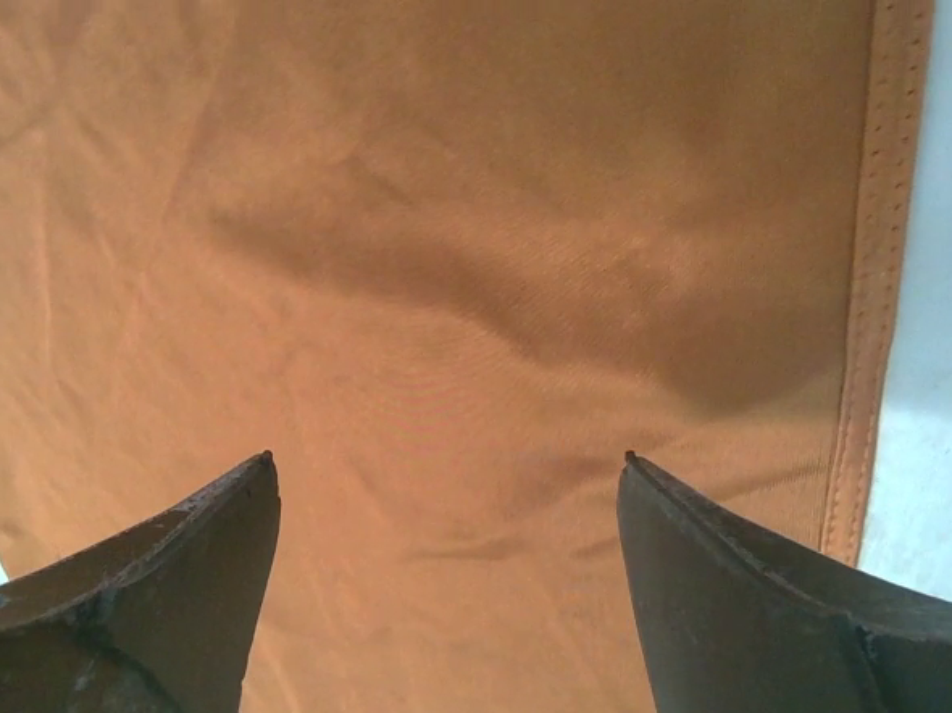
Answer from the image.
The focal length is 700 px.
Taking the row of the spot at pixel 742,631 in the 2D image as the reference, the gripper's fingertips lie above it.
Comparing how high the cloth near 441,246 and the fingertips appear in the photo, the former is higher.
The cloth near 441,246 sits 177 millimeters from the camera.
